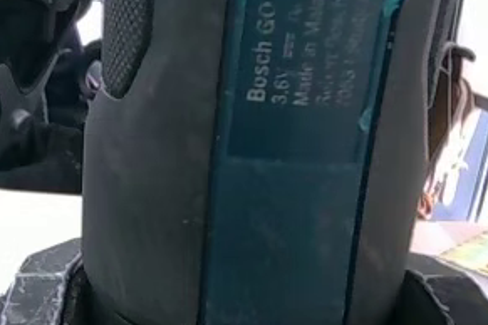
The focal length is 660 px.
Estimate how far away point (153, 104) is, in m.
0.062
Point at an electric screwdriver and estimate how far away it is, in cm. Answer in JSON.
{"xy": [254, 143], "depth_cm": 6.1}
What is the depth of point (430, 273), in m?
0.076
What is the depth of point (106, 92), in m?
0.067
